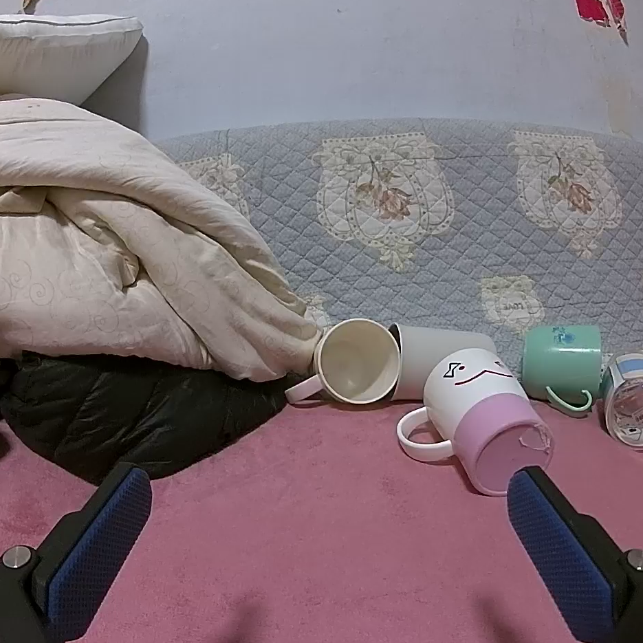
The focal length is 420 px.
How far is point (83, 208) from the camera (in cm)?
29.9
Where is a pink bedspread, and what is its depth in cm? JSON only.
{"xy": [318, 603], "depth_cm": 17.5}
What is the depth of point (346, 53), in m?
0.581
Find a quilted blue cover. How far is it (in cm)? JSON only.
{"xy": [501, 231], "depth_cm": 54.3}
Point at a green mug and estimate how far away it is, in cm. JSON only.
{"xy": [562, 358], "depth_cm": 39.2}
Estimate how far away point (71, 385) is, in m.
0.262
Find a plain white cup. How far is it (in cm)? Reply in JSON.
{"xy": [356, 358], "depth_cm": 41.3}
